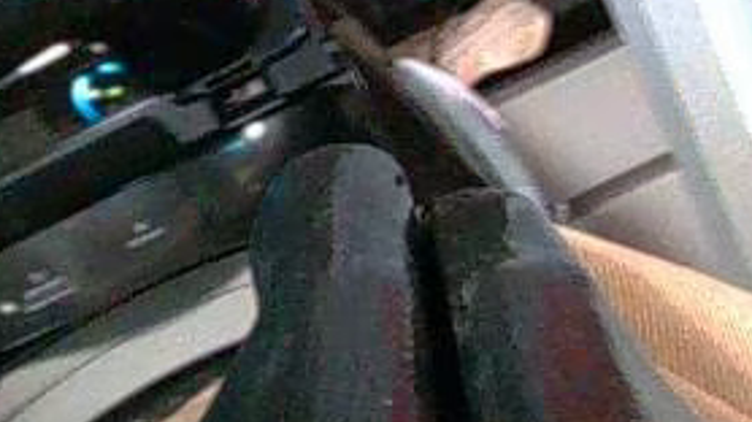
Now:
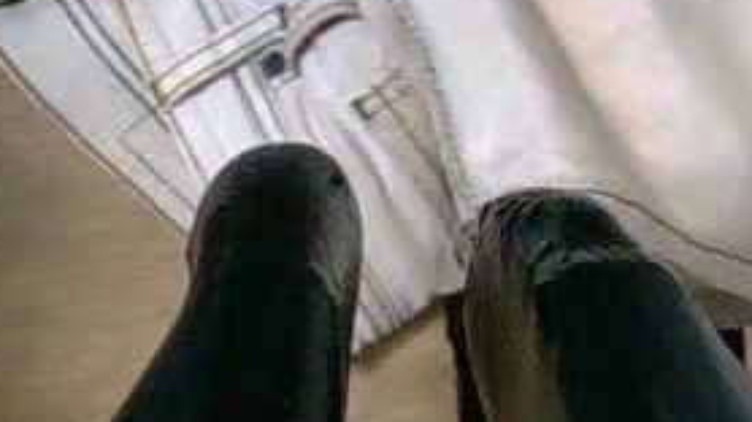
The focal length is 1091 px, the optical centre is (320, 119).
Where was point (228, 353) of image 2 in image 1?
on the gripper
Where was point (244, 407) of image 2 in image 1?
on the gripper
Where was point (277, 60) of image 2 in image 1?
out of view
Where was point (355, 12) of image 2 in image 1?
out of view
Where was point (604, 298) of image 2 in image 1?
on the gripper
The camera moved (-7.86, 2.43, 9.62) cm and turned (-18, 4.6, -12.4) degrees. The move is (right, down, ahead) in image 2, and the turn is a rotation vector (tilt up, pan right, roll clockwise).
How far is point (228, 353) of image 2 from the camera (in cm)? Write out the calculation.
Same point in image 1: it moves with the camera, so can't triangulate
Depth: about 6.9 cm
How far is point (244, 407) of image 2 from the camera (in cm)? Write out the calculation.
Same point in image 1: it moves with the camera, so can't triangulate
Depth: about 6.4 cm
